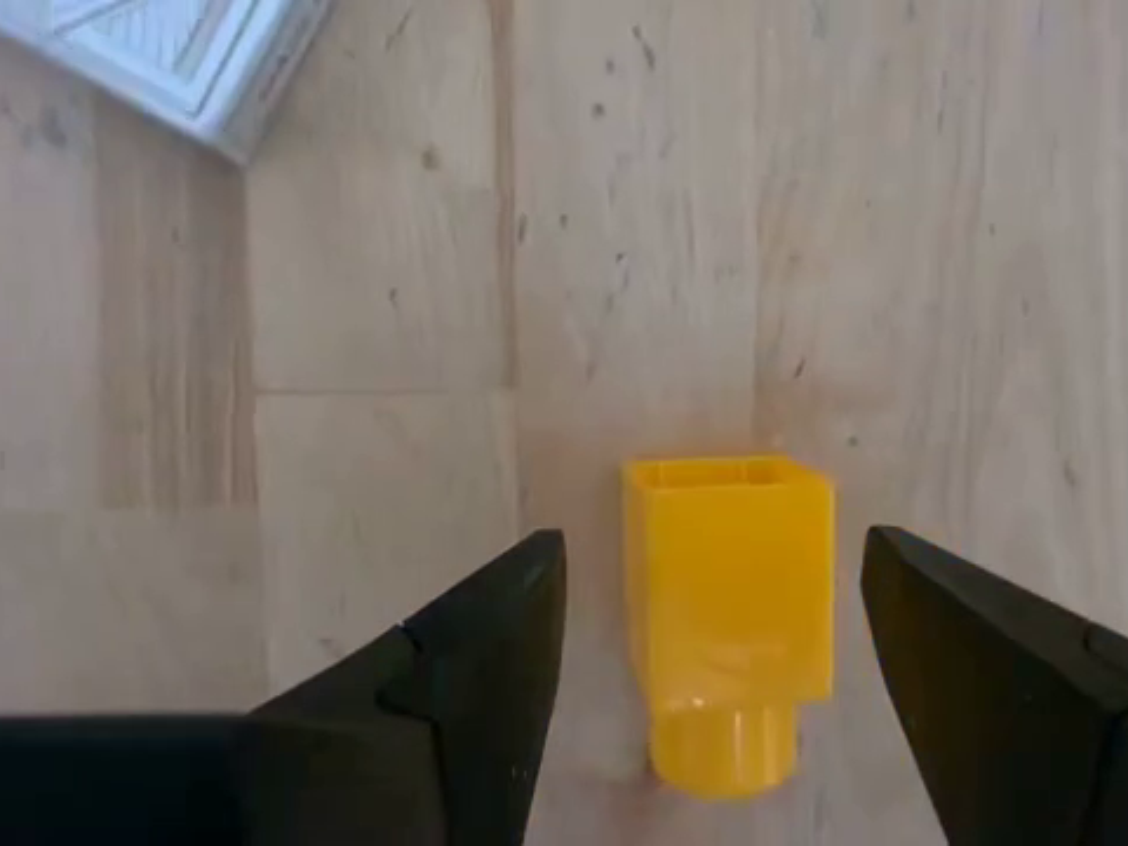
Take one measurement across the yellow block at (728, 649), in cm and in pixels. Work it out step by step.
Physical span ≈ 5.9 cm
Edges: (728, 457), (728, 797)
Span in pixels = 797 - 457 = 340 px
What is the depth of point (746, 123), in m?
0.144
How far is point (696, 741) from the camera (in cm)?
12.3
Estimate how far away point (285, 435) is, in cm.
13.8
